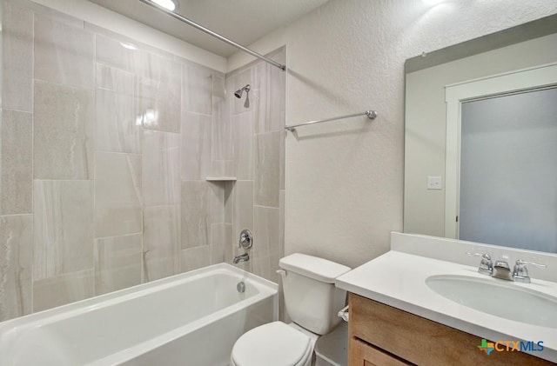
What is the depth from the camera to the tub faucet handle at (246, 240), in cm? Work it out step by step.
Edge pixels: (246, 228), (246, 249)
Physical size across the view ≈ 18.7 cm
Apparent size = 249 - 228 = 21 px
Focal length ≈ 240 px
Depth = focal length · physical size / apparent size = 240 · 18.7 / 21 = 213.7 cm
